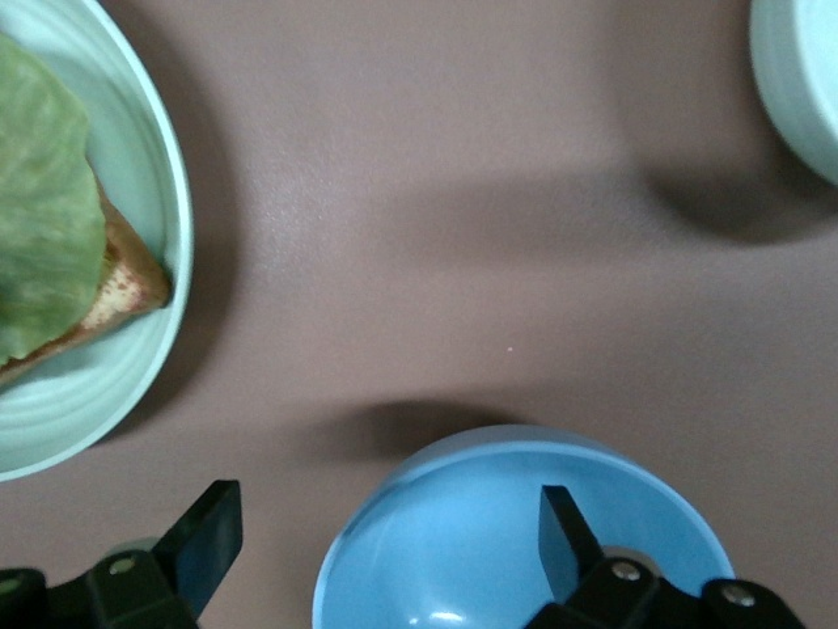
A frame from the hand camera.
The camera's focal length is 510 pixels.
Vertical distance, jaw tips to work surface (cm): 5
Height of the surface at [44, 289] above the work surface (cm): 3
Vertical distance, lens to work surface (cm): 19
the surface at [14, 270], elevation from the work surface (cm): 3
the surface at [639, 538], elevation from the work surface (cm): 4
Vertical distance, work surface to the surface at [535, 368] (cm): 0
